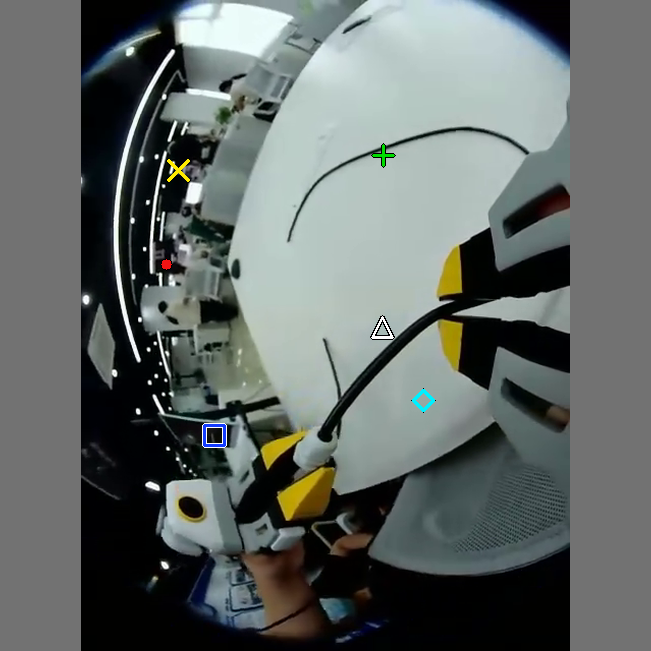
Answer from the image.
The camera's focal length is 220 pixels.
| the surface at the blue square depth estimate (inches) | 21.4 |
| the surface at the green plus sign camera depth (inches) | 11.3 |
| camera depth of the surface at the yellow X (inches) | 84.0 |
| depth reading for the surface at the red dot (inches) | 106.2 |
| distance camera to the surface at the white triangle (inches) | 12.7 |
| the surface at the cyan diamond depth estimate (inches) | 10.5 |
